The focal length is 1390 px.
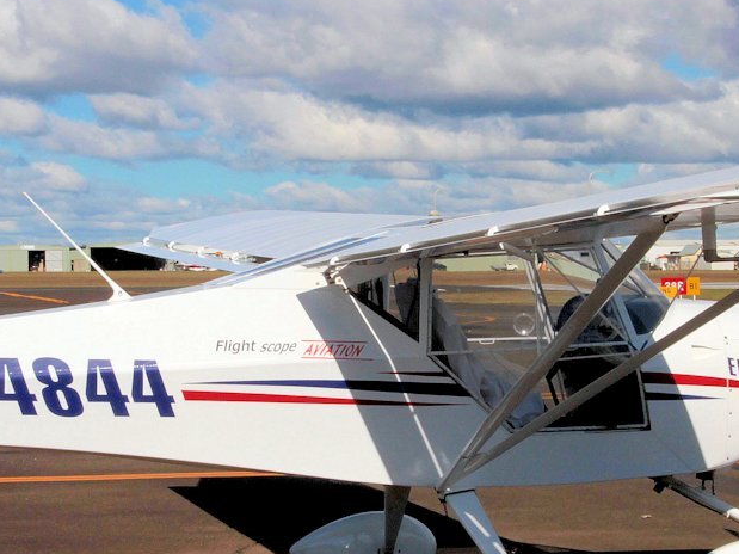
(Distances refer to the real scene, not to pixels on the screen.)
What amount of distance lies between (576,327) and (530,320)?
103 cm

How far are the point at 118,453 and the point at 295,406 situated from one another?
957 millimetres

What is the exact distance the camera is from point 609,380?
6979 millimetres

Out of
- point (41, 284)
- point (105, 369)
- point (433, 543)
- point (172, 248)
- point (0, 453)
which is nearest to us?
point (105, 369)

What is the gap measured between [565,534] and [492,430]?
2.82m

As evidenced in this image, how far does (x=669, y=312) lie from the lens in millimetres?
7964

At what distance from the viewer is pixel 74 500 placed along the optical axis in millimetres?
11088

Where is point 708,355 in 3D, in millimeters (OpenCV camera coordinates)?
(1936, 450, 7957)

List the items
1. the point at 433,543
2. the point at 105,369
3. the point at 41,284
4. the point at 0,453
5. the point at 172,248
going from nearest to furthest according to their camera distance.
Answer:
the point at 105,369
the point at 433,543
the point at 172,248
the point at 0,453
the point at 41,284

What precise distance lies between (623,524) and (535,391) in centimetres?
284

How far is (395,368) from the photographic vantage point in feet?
24.6

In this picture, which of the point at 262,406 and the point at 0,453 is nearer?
the point at 262,406

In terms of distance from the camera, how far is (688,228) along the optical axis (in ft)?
21.0

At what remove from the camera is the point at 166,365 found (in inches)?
286

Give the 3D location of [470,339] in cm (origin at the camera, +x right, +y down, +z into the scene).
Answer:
(56, 35, 763)

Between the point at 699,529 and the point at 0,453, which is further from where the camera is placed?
the point at 0,453

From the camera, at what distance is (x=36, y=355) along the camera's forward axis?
23.5 ft

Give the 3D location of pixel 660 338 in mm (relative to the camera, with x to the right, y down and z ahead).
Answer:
(1565, 333, 7492)

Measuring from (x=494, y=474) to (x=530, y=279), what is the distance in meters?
1.07

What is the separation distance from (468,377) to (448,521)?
3145 millimetres

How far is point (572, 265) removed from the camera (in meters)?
7.70

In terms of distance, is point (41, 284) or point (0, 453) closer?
point (0, 453)

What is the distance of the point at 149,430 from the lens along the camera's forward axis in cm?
719
